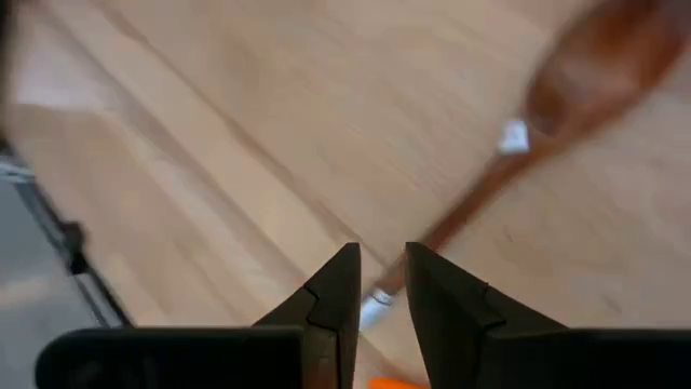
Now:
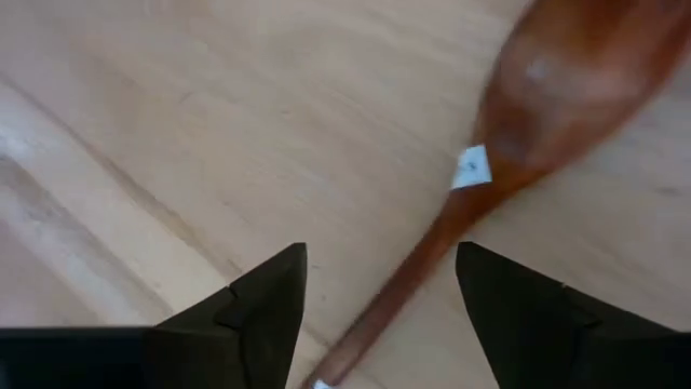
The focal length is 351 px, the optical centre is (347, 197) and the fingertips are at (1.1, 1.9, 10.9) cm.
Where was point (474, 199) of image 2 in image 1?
[513, 162]
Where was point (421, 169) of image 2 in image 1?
[476, 138]
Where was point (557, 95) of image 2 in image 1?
[582, 88]
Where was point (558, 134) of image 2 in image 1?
[579, 117]
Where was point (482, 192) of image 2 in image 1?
[519, 157]
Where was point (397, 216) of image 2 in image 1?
[454, 172]
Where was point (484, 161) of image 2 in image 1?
[524, 134]
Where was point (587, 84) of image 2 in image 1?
[604, 82]
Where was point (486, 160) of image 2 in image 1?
[526, 134]
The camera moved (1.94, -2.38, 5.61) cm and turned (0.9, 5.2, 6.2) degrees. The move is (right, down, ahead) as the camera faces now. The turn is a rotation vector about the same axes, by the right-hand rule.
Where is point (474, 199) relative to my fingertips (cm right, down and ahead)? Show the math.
In image 1: (513, 162)
Lens distortion: small
Without the rotation = (513, 162) rotated by (-0.9, -5.2, -6.2) degrees = (471, 153)
Parallax in y = 153 - 199 = -46 px
Pixels from centre = 153 - 197 = -44 px
Depth = (focal length * move down - pixels from centre * move ahead) / parallax = (351 * (-2.38) - (-44) * 5.61) / (-46) = (-835.38 - (-246.84)) / (-46) = -588.54 / (-46) = 12.8 cm
Right of the camera = (x - centre x) * depth / focal length = (474 - 347) * 12.8 / 351 = 4.6 cm
Down from the camera = (y - centre y) * depth / focal length = (199 - 197) * 12.8 / 351 = 0.1 cm
From the fingertips = (right, down, depth) - fingertips = (4.6, 0.1, 12.8) - (1.1, 1.9, 10.9) = (3.5, -1.8, 1.9) cm
Between the fingers? no
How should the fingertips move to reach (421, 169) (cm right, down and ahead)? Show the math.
In image 1: (476, 138)
Lens distortion: small
Without the rotation = (476, 138) rotated by (-0.9, -5.2, -6.2) degrees = (434, 134)
Parallax in y = 134 - 169 = -35 px
Pixels from centre = 134 - 197 = -63 px
Depth = (focal length * move down - pixels from centre * move ahead) / parallax = (351 * (-2.38) - (-63) * 5.61) / (-35) = (-835.38 - (-353.43)) / (-35) = -481.95 / (-35) = 13.8 cm
Right of the camera = (x - centre x) * depth / focal length = (421 - 347) * 13.8 / 351 = 2.9 cm
Down from the camera = (y - centre y) * depth / focal length = (169 - 197) * 13.8 / 351 = -1.1 cm
From the fingertips = (right, down, depth) - fingertips = (2.9, -1.1, 13.8) - (1.1, 1.9, 10.9) = (1.8, -3.0, 2.9) cm
Between the fingers? no
